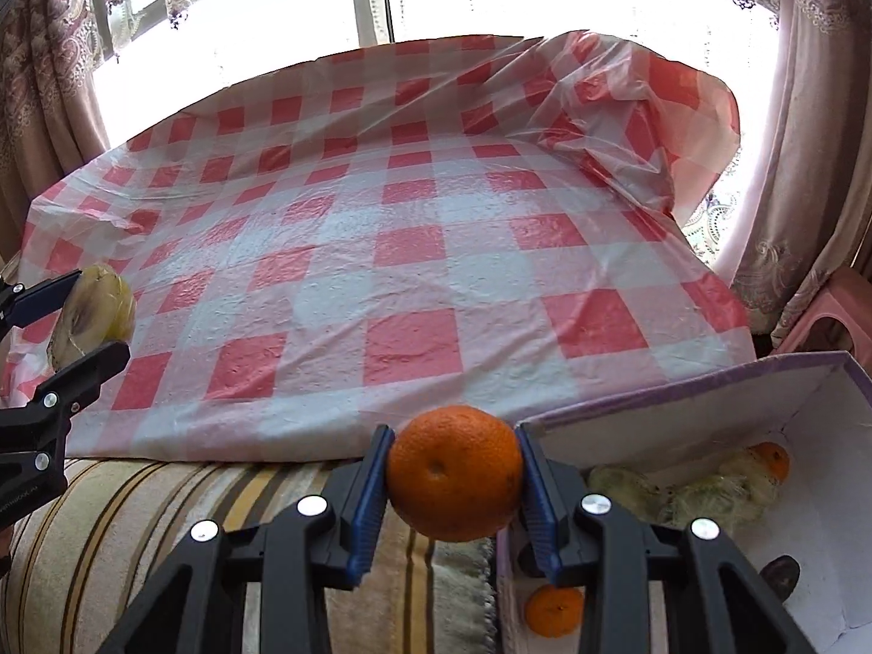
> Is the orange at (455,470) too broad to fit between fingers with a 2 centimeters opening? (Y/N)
Y
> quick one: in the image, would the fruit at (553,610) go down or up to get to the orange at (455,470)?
up
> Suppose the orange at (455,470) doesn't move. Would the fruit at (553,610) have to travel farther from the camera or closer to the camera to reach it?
closer
